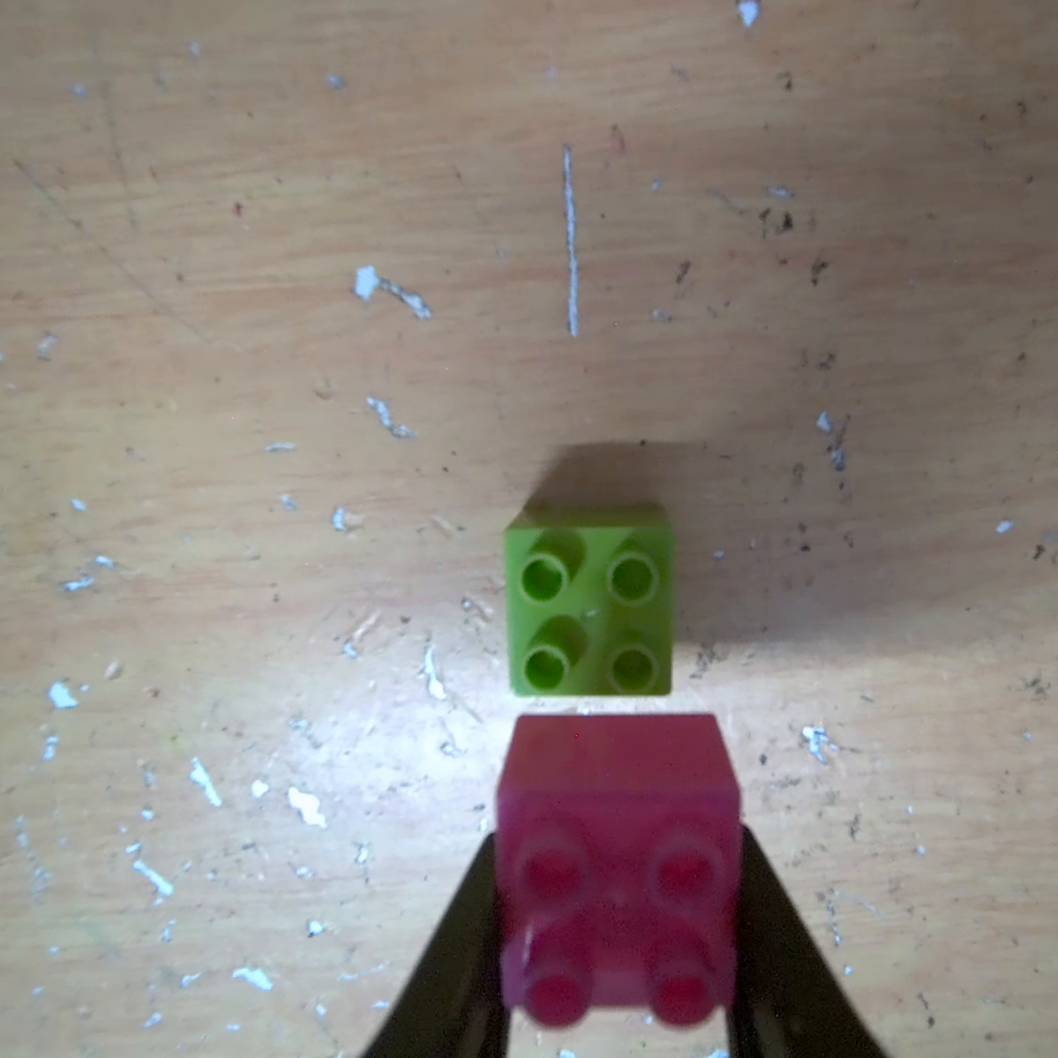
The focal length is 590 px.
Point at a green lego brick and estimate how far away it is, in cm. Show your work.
Position in the image: (584, 559)
Opposite edges: (507, 602), (671, 602)
Span in the image = 671 - 507 = 164 px
True span ≈ 3.0 cm
Distance from the camera = focal length · true span / span in the image = 590 · 3.0 / 164 = 10.8 cm
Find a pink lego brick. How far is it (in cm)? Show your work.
Position in the image: (619, 795)
Opposite edges: (496, 870), (739, 870)
Span in the image = 739 - 496 = 243 px
True span ≈ 3.0 cm
Distance from the camera = focal length · true span / span in the image = 590 · 3.0 / 243 = 7.3 cm
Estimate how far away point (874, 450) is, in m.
0.124
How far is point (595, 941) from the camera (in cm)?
7.2
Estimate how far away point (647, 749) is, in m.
0.079
